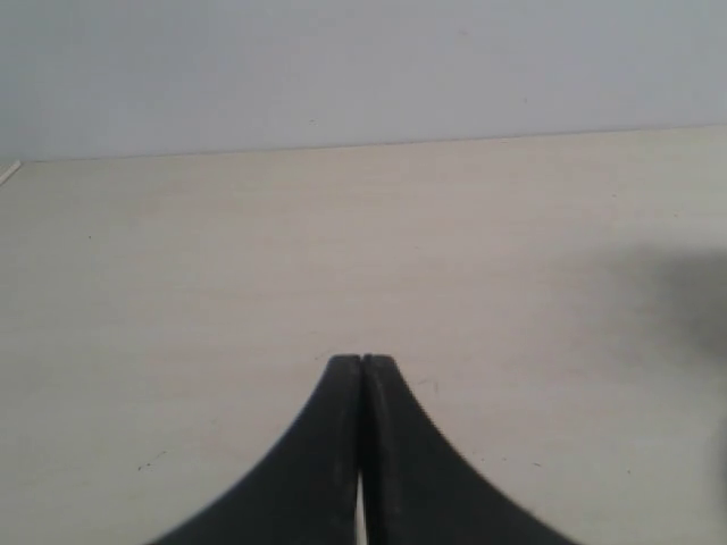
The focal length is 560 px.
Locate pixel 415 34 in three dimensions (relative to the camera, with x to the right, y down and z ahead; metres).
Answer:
(0.056, -0.223, 0.589)

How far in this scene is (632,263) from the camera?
1.483 ft

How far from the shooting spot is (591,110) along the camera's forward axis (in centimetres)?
65.0

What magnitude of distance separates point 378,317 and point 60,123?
0.458m

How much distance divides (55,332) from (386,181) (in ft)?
1.091

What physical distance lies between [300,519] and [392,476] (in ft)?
0.051

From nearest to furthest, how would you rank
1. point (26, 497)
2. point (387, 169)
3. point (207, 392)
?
point (26, 497) < point (207, 392) < point (387, 169)

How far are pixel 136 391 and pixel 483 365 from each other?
0.738ft

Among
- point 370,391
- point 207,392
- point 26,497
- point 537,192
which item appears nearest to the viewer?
point 370,391

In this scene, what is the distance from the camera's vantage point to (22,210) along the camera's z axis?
0.566 m

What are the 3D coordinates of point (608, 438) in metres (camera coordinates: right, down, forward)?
(0.139, 0.108, 0.318)

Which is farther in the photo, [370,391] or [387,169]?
[387,169]

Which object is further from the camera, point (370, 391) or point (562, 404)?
point (562, 404)

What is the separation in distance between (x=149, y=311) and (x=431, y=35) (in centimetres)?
39.4

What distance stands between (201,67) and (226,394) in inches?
15.19

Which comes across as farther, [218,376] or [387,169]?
[387,169]

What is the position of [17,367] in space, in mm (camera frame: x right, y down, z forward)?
(-234, 82, 384)

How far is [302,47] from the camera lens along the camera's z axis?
1.943 feet

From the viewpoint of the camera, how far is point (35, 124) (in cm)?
63.5

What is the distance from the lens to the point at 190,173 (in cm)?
62.1

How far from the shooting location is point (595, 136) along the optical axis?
2.156ft

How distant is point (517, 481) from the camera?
11.77 inches

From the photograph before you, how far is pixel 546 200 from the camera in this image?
21.28 inches
